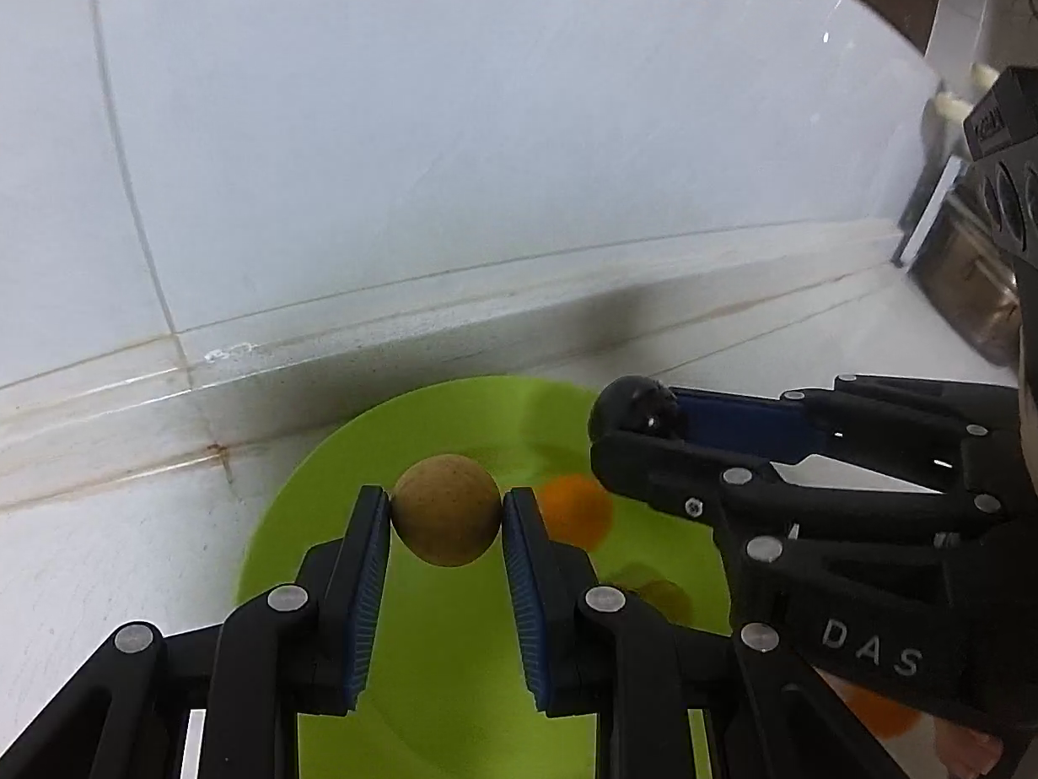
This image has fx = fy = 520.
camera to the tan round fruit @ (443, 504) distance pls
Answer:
~0.114 m.
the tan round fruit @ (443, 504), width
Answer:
~0.025 m.
